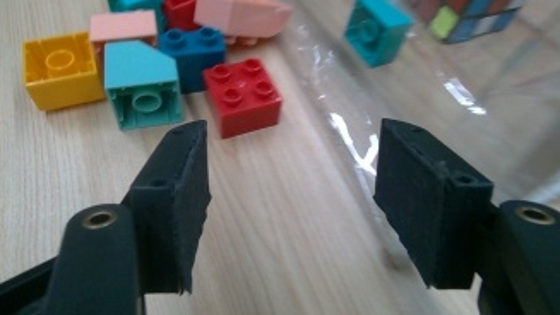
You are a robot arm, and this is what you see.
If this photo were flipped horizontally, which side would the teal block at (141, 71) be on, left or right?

right

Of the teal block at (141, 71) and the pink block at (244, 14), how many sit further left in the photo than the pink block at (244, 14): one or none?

one

